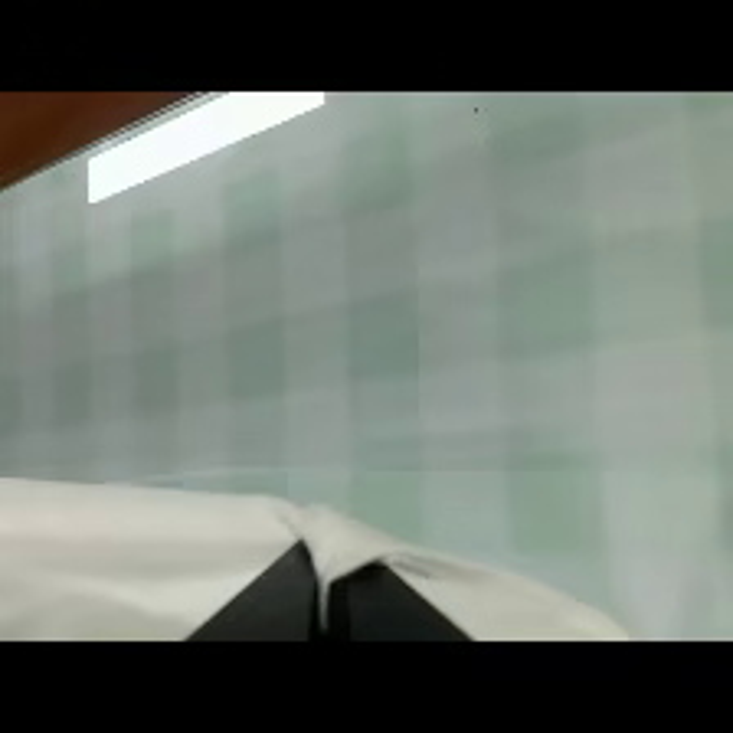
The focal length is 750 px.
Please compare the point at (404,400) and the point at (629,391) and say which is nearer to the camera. the point at (629,391)
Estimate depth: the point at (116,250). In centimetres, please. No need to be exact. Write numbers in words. forty-seven centimetres
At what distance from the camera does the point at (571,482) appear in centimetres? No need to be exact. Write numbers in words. thirty centimetres
